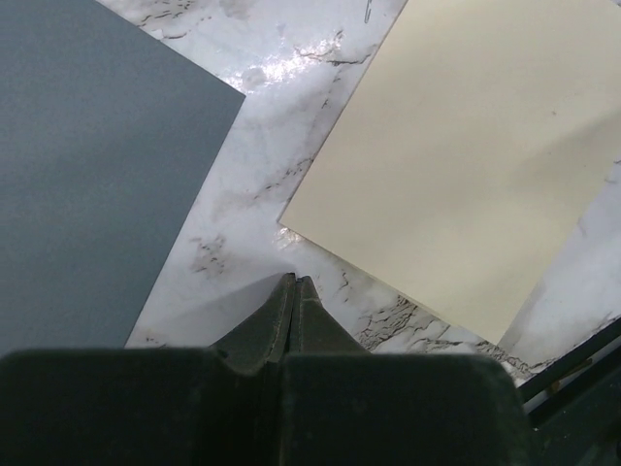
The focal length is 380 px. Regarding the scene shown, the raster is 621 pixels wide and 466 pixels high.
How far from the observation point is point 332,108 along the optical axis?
5.78 inches

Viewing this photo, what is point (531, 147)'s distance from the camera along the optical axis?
0.17 metres

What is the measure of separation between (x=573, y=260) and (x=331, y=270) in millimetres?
145

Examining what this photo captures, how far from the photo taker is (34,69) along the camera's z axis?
112 millimetres

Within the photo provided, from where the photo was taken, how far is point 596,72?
7.19 inches

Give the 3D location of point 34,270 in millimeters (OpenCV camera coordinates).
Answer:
(-90, 10, 121)

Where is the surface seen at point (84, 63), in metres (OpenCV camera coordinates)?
(-0.071, -0.054, 0.116)

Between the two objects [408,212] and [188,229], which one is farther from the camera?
[408,212]

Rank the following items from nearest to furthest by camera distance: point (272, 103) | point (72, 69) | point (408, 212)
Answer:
point (72, 69)
point (272, 103)
point (408, 212)

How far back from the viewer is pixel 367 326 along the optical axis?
169 millimetres

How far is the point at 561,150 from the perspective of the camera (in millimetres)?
183

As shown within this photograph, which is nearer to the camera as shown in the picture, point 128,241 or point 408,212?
point 128,241

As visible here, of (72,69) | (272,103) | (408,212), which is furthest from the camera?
(408,212)

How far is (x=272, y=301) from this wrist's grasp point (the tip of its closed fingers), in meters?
0.04

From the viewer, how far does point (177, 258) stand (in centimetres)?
13.7

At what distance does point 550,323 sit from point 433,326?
8.0 centimetres

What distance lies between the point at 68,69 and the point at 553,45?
0.19 metres

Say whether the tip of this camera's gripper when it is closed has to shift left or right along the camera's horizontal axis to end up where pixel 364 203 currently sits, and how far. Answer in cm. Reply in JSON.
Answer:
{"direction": "right", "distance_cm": 2.7}

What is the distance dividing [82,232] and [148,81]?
0.178 feet

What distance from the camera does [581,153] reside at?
19.1 centimetres

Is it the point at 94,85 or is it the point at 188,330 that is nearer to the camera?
the point at 94,85

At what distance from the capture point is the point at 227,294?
145 mm

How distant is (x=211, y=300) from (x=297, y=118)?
76 millimetres

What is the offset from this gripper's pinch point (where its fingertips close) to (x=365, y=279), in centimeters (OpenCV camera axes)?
(2.9, -0.1, 1.6)

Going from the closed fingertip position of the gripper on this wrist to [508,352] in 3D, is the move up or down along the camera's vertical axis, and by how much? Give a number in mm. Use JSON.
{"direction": "down", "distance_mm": 43}

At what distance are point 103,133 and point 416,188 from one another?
0.387 feet

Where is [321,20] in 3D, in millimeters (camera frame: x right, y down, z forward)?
(3, -80, 140)
